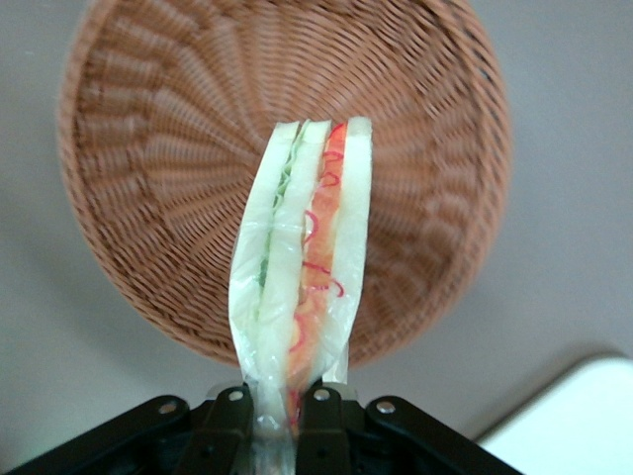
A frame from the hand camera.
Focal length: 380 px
* **point (336, 372) z distance from camera:** 12.8 centimeters.
* **point (469, 367) camera depth:** 31.8 centimeters.
* **point (532, 32) to point (310, 65) straight line:** 14.6 centimeters.
* **point (532, 32) camera depth:** 24.6 centimeters.
* **point (59, 409) minus point (575, 20) depth:** 15.9 centimeters.
* **camera range to point (503, 159):** 21.7 centimeters.
